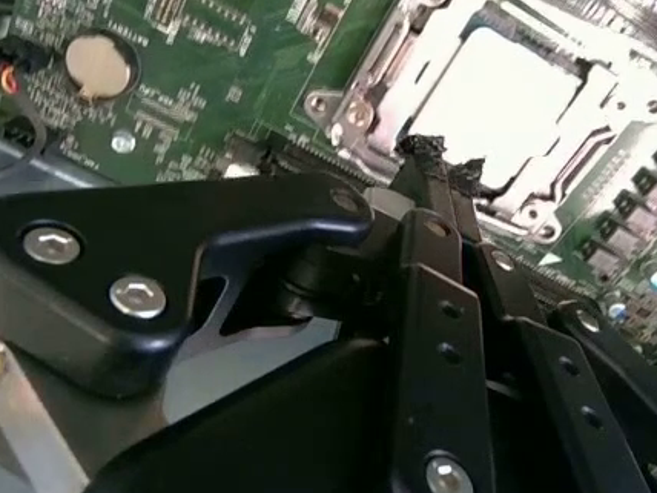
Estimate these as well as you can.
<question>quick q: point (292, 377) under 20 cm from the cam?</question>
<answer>Yes</answer>
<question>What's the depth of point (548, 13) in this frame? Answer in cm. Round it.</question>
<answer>17 cm</answer>
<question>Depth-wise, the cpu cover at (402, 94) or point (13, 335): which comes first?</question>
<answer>Point (13, 335)</answer>
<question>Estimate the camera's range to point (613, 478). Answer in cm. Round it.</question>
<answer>7 cm</answer>
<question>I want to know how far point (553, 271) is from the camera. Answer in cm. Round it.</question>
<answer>23 cm</answer>
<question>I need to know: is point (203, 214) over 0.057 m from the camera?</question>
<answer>Yes</answer>
